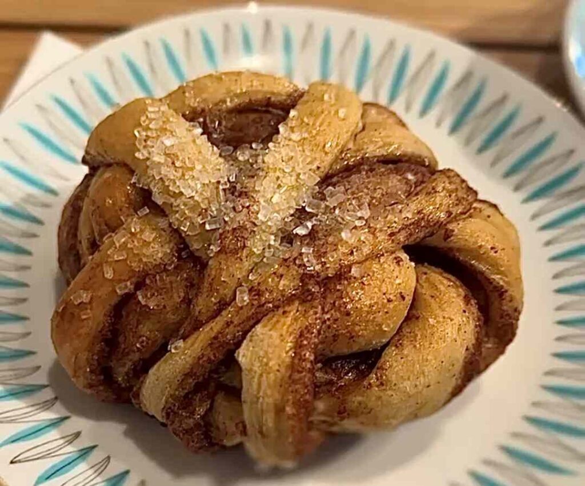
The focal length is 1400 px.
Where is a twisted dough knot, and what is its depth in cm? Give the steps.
Position in the image: (276, 266)
Endpoints: (59, 241), (519, 297)
Apparent size = sqrt((519 - 59)^2 + (297 - 241)^2) = 463 px
True size: about 10.5 cm
Distance from the camera = focal length * true size / apparent size = 1400 * 10.5 / 463 = 31.7 cm
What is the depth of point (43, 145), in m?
0.389
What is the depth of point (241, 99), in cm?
33.7
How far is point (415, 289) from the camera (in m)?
0.319
